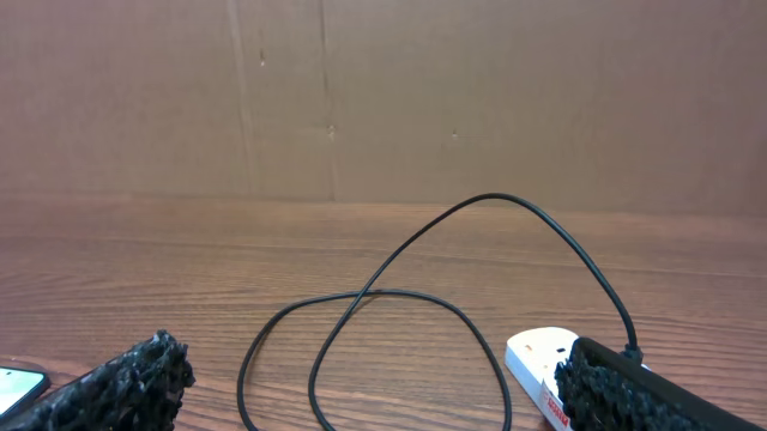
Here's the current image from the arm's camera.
[request] Approach-axis distance from fingertips to the phone at (25, 383), please. Use cm. No need to be exact.
[reply] 15 centimeters
[request] vertical gripper-frame offset to the phone at (25, 383) in cm? No need to be exact.
[reply] down: 18 centimeters
[request] How far left or right of the fingertips is the phone at (25, 383) in cm? No need to be exact.
[reply] left: 29 centimeters
